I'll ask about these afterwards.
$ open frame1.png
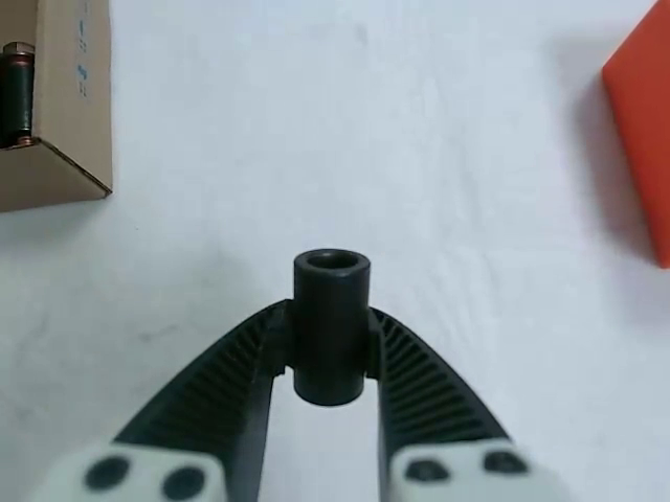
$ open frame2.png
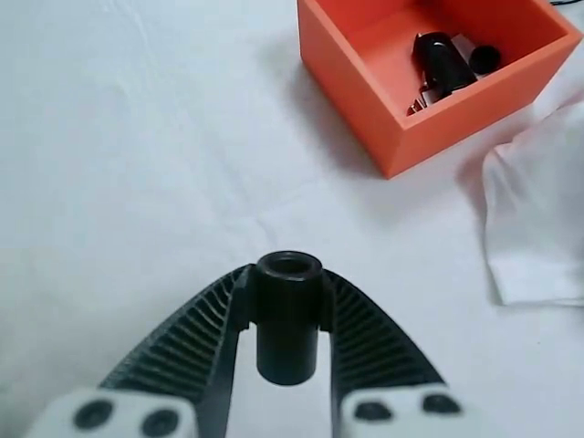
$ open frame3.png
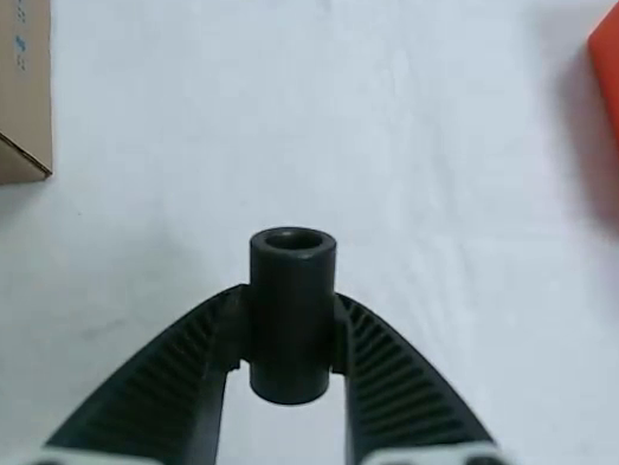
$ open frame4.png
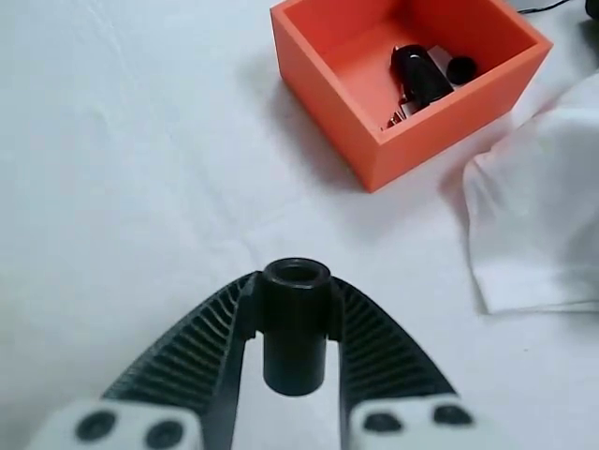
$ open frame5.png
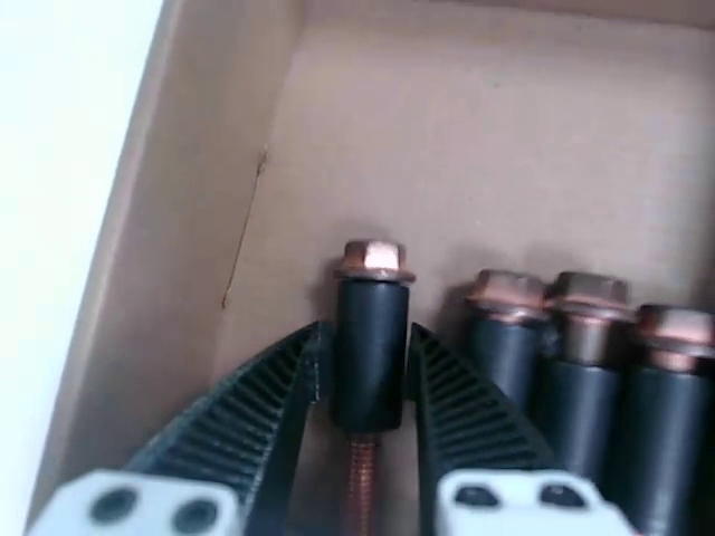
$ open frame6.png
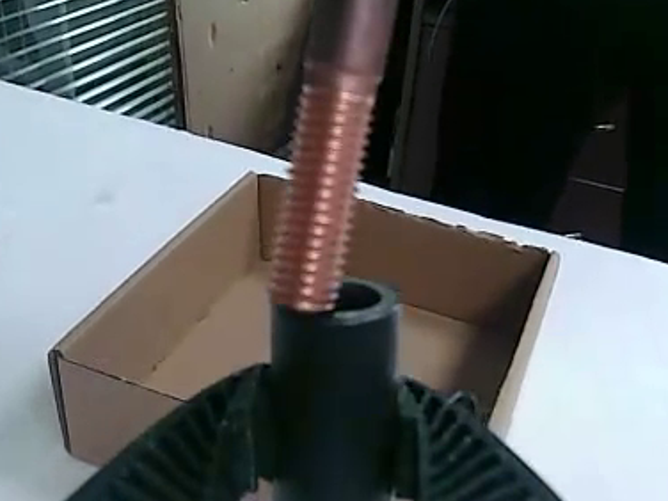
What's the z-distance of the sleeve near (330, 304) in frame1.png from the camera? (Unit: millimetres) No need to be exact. 121 millimetres
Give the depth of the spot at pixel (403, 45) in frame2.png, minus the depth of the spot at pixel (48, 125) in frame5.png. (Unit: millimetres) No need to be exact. 72 millimetres
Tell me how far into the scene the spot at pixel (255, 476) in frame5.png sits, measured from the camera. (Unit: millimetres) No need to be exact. 84 millimetres
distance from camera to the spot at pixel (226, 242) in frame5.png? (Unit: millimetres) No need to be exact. 159 millimetres
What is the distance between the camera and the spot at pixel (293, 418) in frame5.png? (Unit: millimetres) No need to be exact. 109 millimetres
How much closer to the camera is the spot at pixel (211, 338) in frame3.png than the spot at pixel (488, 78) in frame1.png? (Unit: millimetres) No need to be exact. 111 millimetres
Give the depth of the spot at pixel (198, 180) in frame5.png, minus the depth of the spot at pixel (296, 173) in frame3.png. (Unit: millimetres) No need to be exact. -81 millimetres
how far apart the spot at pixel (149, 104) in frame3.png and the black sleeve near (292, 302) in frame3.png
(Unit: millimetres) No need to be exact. 141 millimetres
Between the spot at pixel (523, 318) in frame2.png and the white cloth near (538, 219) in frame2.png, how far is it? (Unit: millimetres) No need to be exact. 47 millimetres
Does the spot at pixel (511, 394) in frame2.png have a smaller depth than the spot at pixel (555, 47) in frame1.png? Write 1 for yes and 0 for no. 1
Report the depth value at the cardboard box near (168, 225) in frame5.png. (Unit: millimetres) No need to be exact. 127 millimetres
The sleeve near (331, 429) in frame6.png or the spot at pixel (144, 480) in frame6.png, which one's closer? The spot at pixel (144, 480) in frame6.png
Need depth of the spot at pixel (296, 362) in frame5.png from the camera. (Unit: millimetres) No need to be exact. 117 millimetres
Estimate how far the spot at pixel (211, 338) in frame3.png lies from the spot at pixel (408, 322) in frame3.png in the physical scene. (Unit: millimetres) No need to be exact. 108 millimetres
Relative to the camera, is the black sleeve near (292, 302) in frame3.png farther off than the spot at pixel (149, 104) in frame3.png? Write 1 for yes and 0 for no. 0
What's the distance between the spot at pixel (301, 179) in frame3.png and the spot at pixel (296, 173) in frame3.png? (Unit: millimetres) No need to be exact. 3 millimetres
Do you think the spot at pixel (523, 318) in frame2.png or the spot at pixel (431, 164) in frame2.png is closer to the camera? The spot at pixel (523, 318) in frame2.png
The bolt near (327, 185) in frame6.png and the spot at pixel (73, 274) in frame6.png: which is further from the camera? The spot at pixel (73, 274) in frame6.png
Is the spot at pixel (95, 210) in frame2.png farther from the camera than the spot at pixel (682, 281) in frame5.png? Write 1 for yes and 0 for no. 1
